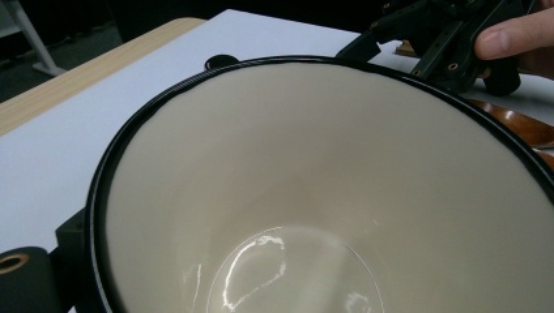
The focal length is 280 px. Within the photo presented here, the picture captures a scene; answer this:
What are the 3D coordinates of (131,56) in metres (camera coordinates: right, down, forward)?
(-0.173, -0.119, 0.334)

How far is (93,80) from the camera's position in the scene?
297mm

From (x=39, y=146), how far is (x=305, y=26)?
306 mm

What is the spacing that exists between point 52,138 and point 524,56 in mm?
363

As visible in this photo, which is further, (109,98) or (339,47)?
(339,47)

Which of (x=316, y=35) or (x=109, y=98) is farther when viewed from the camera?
(x=316, y=35)

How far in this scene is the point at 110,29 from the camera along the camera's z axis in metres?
1.95

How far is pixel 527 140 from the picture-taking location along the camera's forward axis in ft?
0.65

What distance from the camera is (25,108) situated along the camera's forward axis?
0.857 ft

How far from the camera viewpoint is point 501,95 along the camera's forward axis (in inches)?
9.68

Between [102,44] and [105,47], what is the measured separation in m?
0.06

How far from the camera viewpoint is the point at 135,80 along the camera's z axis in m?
0.26

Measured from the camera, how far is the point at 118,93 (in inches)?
9.76

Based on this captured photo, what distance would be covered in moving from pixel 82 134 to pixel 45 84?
14.2cm

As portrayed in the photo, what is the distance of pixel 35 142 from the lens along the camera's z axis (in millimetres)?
201

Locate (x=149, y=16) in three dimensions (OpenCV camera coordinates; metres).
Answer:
(-0.516, -0.570, 1.140)

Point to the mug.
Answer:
(314, 196)

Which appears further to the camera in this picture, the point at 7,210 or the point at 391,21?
the point at 391,21
